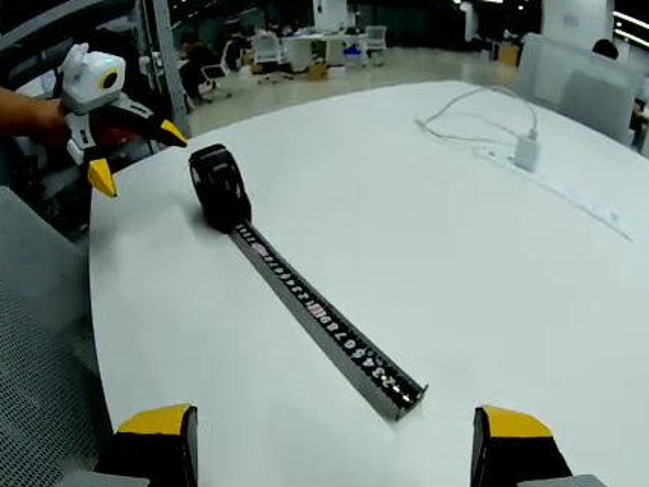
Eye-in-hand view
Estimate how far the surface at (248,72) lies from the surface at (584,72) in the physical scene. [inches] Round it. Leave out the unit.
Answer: 194
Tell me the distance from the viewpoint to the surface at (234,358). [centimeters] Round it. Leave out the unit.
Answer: 22
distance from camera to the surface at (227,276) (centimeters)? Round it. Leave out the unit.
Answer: 28
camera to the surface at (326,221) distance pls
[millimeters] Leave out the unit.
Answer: 334
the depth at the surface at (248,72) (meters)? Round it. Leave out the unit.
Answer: 4.58
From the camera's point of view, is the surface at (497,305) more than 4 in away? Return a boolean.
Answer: True
